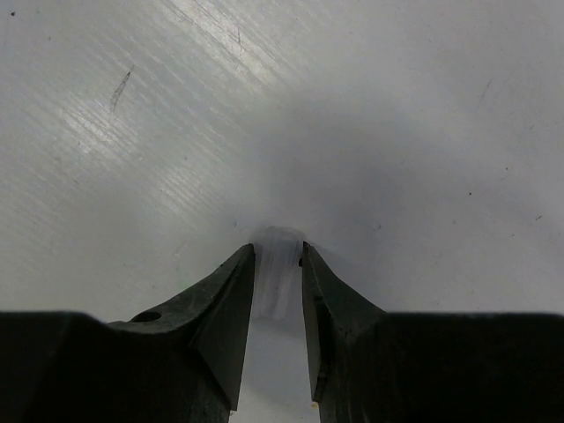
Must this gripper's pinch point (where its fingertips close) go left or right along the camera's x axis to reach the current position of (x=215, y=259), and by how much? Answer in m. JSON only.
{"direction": "left", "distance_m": 0.027}

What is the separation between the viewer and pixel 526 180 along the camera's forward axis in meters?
0.141

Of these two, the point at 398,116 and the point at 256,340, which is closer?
the point at 398,116

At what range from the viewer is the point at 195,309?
0.081 meters

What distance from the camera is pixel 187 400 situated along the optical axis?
0.064 m

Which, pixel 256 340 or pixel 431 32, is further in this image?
pixel 256 340

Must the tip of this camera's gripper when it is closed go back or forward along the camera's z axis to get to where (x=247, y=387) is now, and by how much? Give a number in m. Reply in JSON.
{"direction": "forward", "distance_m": 0.020}

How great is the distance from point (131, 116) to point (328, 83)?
0.076 m

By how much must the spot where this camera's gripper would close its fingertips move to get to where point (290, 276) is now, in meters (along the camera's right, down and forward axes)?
(0.006, 0.011, 0.003)

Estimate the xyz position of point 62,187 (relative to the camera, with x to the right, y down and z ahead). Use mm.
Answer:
(-93, -9, 140)

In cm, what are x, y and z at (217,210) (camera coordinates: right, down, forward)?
(-3.0, 0.0, 14.4)

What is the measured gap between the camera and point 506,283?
0.155 m

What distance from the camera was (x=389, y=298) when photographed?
15.6 centimetres

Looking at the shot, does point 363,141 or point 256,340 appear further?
point 256,340

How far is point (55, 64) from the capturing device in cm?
12.7

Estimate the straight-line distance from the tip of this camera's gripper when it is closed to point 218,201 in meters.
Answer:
0.033

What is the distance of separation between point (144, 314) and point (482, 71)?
0.139 metres

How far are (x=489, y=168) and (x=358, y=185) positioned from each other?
5.4cm

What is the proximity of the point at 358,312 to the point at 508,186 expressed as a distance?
0.339ft

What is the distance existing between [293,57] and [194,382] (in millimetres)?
110

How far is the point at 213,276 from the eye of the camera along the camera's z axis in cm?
10.6

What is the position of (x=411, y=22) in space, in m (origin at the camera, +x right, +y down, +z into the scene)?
(0.044, -0.068, 0.124)

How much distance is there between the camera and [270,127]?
0.134 m

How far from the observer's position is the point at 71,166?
0.138 meters

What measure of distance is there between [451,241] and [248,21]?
120mm
